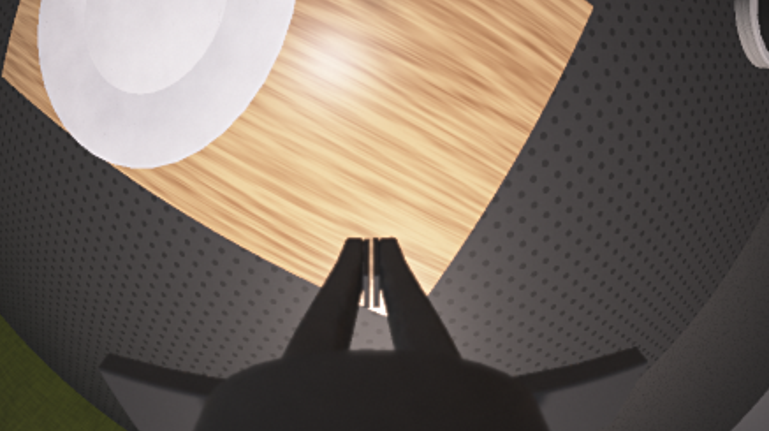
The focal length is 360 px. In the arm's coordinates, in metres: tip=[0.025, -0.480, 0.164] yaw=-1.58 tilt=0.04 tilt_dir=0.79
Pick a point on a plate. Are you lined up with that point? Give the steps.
Plate: at (168, 6)
Going straight down, the gripper lands at: (376, 180)
Offset right in the image ~ -0.139 m
Offset up in the image ~ 0.123 m
Image right, in the arm's axes = (cos(yaw), sin(yaw)) = (cos(-1.58), sin(-1.58)) = (-0.009, -1.000)
Image up, in the arm's axes = (-sin(yaw), cos(yaw)) = (1.000, -0.009)
Move = offset right * image right + offset up * image up = -0.139 * (-0.009, -1.000) + 0.123 * (1.000, -0.009) = (0.124, 0.138) m
Target = tip + move = (0.025, -0.480) + (0.124, 0.138) = (0.149, -0.342) m
Distance to move = sqrt(0.124**2 + 0.138**2) = 0.186 m
Lined up (within 0.02 m)? 0.186 >= 0.02, so no
